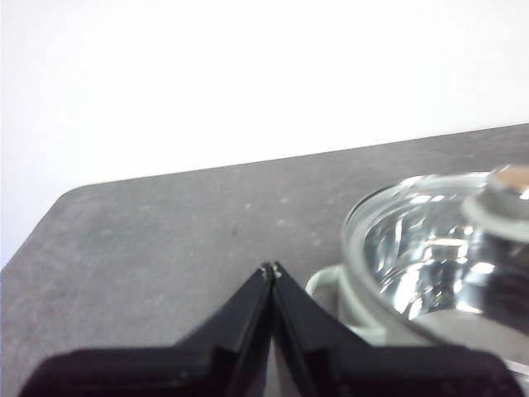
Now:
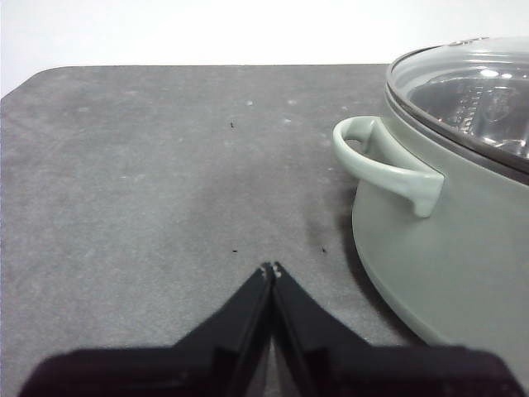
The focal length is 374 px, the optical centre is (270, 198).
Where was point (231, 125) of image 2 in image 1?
[233, 233]
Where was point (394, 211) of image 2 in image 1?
hidden
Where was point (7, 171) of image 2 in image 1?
[48, 306]
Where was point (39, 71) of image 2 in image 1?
[62, 192]
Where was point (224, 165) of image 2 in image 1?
[230, 278]
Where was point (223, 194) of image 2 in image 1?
hidden
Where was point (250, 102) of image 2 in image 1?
[247, 205]
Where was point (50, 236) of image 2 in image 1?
hidden
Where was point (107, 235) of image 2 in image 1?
hidden
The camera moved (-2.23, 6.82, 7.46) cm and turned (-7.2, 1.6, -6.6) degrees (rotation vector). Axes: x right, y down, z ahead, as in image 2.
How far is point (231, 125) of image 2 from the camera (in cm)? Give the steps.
Same point in image 1: (233, 233)
Lens distortion: small
With the camera's turn undone = (233, 233) rotated by (7.2, -1.6, 6.6) degrees = (221, 181)
Parallax in y = 181 - 125 = 56 px
Pixels from centre = 181 - 198 = -17 px
Depth = (focal length × move down - pixels from centre × move ahead) / parallax = (374 × 6.82 - (-17) × 7.46) / 56 = (2550.68 - (-126.82)) / 56 = 2677.5 / 56 = 47.8 cm
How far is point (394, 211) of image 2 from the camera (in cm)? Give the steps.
Same point in image 1: hidden, so can't triangulate
Depth ≈ 20.9 cm
